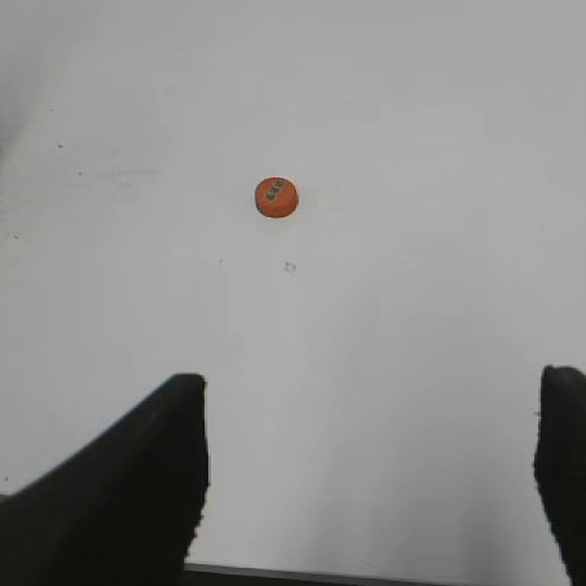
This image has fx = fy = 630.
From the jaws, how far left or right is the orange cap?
Left 60 mm.
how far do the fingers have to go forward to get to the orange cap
314 mm.
